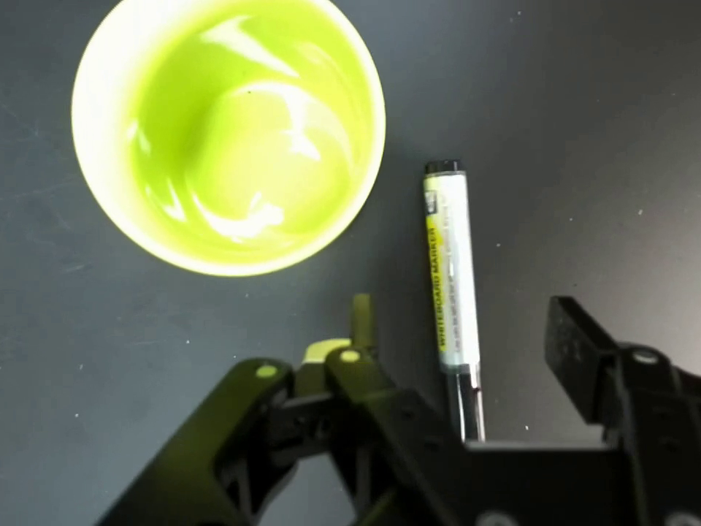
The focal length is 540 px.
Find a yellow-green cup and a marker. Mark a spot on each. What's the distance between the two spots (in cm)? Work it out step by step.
Yellow-green cup: pixel (228, 115), depth ≈ 23.6 cm
Marker: pixel (445, 176), depth ≈ 23.8 cm
Offset across the image ≈ 9.9 cm
Depth offset = 23.8 - 23.6 = 0.2 cm
Straight-line distance = √(offset across the image² + depth offset²) = √(9.9² + 0.2²) = 9.9 cm
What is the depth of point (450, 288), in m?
0.240
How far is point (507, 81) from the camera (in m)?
0.248
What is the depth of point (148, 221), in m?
0.166
